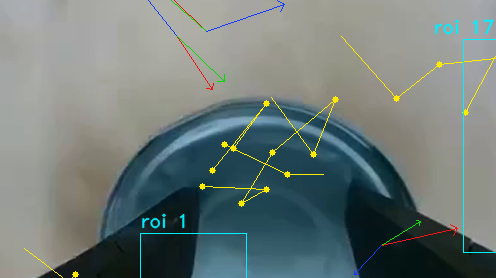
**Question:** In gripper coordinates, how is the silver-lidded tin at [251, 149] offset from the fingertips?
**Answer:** 2 millimetres to the left, then 12 millimetres up, then 10 millimetres forward

